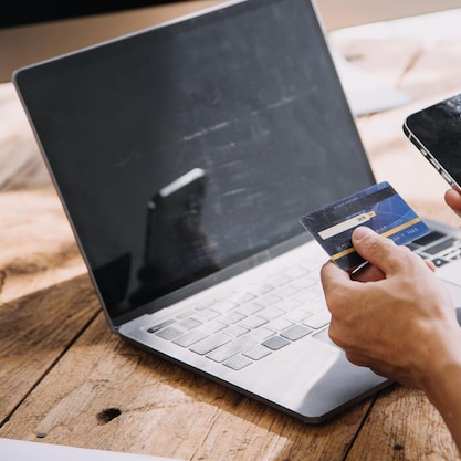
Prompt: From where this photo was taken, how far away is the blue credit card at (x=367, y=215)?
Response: 90.5 cm

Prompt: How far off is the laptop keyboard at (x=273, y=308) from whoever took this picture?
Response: 94.9 cm

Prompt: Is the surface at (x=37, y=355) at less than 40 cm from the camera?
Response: No

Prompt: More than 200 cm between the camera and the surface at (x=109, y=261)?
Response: No

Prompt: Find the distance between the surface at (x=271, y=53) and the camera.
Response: 105.5 cm

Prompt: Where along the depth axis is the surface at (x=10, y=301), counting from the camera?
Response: 102.5 cm

